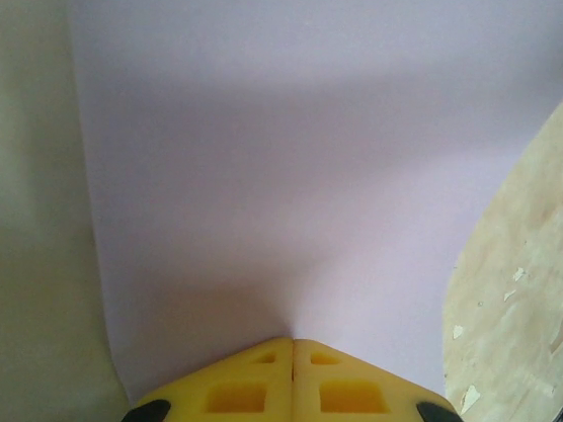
distance camera to the point at column 238, row 409: 3 inches
farther one between the point at column 259, row 113 and the point at column 440, row 225: the point at column 440, row 225
the point at column 289, row 291 depth: 4 inches
